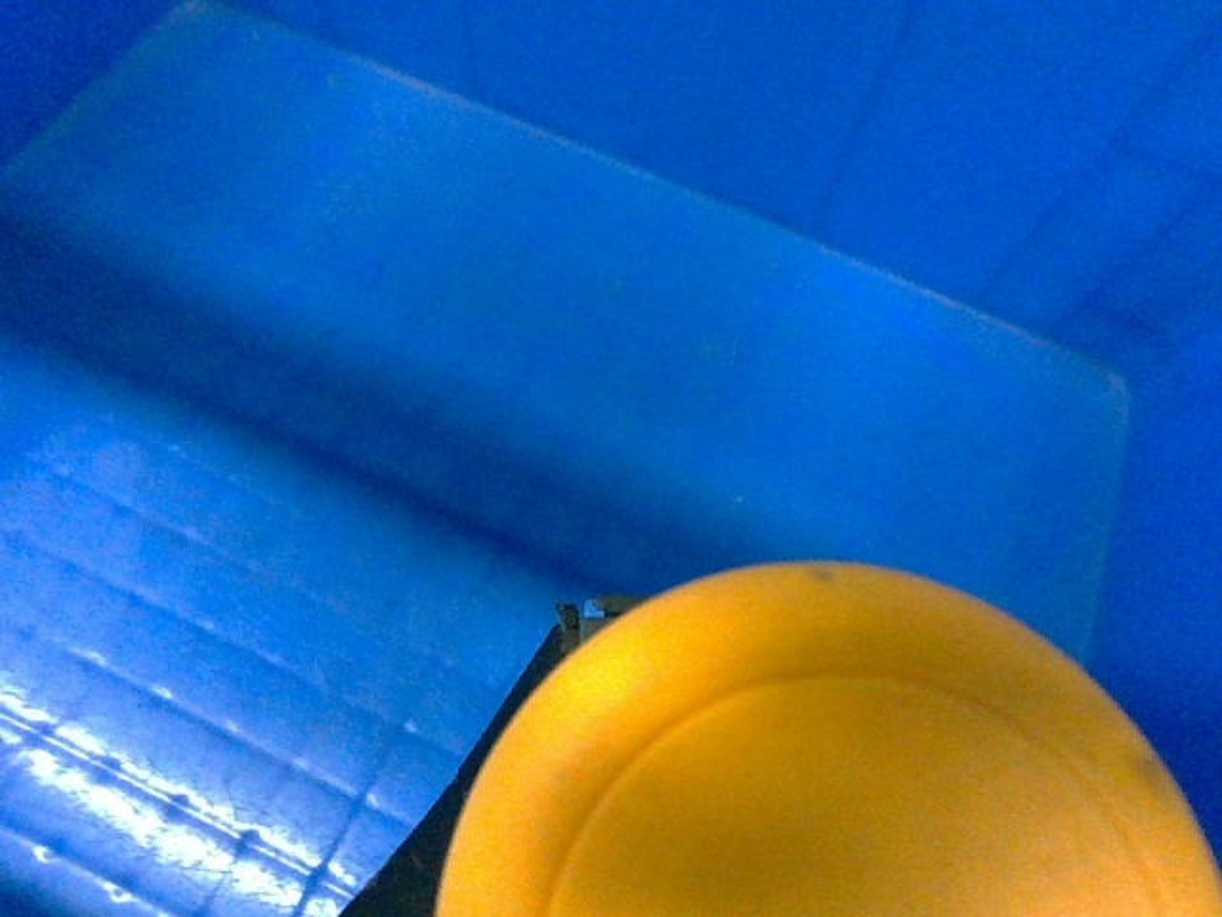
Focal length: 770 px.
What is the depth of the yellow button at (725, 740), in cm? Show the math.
Real size ≈ 6.0 cm
Edges: (497, 740), (1146, 740)
Size in the image = 1146 − 497 = 649 px
Depth = focal length × real size ÷ size in the image = 770 × 6.0 ÷ 649 = 7.1 cm
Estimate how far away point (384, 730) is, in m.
0.217
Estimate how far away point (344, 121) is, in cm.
29.3
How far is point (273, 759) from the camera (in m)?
0.212
